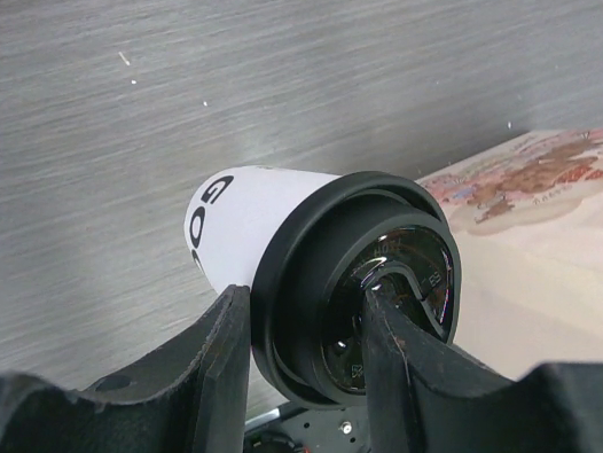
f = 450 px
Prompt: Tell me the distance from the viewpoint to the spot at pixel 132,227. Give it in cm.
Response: 37.0cm.

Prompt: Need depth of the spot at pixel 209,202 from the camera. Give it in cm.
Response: 20.4cm.

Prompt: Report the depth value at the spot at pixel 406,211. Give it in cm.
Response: 14.1cm.

